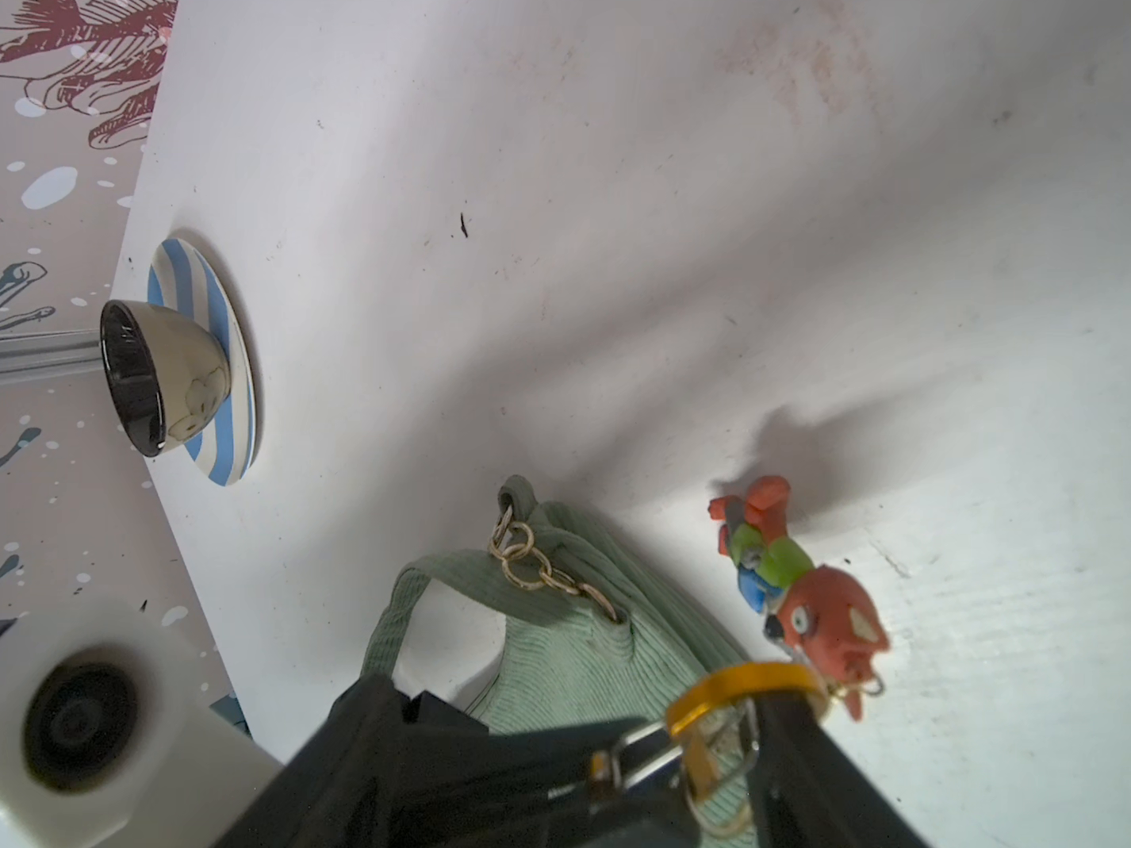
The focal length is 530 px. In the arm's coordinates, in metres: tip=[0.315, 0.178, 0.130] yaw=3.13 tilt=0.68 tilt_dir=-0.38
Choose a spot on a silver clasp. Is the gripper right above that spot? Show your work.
Silver clasp: pixel (642, 747)
Going straight down, the gripper lands at: (763, 498)
Offset right in the picture ≈ 0.009 m, ignoring height (the point only appears left of the landing spot because of the viewpoint)
Offset up in the picture ≈ -0.014 m
Picture right, in the arm's axes = (cos(yaw), sin(yaw)) = (cos(3.13), sin(3.13)) = (-1.000, 0.012)
Picture up, in the arm's axes = (-sin(yaw), cos(yaw)) = (-0.012, -1.000)
Move = offset right × picture right + offset up × picture up = 0.009 × (-1.000, 0.012) + (-0.014) × (-0.012, -1.000) = (-0.009, 0.014) m
Target = tip + move = (0.315, 0.178) + (-0.009, 0.014) = (0.306, 0.192) m
Distance to move = √((-0.009)² + 0.014²) = 0.017 m
Lined up (within 0.02 m)? 0.017 < 0.02, so yes
